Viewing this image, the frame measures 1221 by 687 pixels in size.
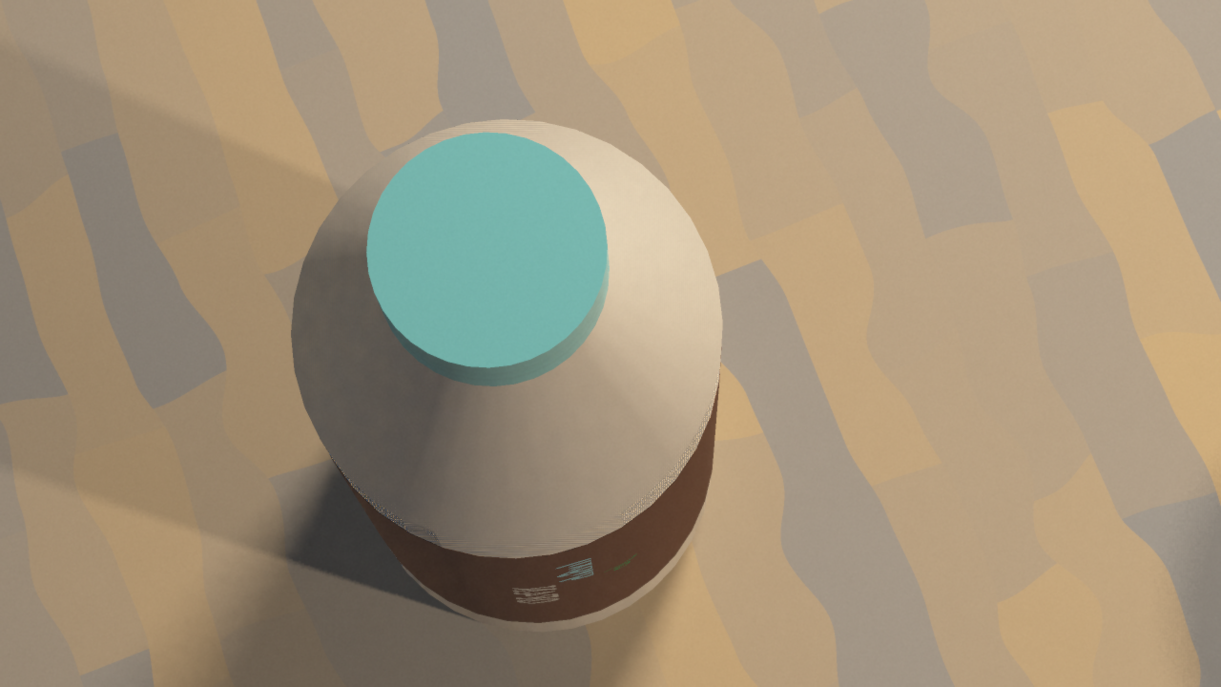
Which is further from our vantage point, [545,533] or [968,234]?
[968,234]

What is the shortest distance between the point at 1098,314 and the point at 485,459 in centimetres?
17.2

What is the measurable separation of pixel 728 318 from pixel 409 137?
6.5cm

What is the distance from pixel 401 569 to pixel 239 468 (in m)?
0.03

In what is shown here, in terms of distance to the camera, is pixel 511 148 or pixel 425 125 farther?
pixel 425 125

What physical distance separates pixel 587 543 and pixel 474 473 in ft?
0.11

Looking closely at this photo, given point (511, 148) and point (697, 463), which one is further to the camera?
point (697, 463)

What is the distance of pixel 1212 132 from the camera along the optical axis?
1.921ft

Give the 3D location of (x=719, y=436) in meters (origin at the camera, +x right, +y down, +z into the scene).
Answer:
(0.019, 0.016, 0.577)

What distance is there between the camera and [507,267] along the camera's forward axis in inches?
16.25

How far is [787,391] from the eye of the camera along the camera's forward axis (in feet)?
1.90

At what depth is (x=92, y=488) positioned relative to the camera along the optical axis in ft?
1.89

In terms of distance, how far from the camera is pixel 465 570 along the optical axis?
495 millimetres

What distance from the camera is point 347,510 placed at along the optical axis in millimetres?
575

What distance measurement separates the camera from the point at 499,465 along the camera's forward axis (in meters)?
0.44

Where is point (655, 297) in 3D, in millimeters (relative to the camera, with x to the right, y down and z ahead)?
(6, -6, 445)

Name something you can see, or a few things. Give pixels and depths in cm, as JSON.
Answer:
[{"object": "bottle", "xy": [516, 368], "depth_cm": 41.4}]

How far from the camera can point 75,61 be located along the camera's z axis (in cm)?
59.2
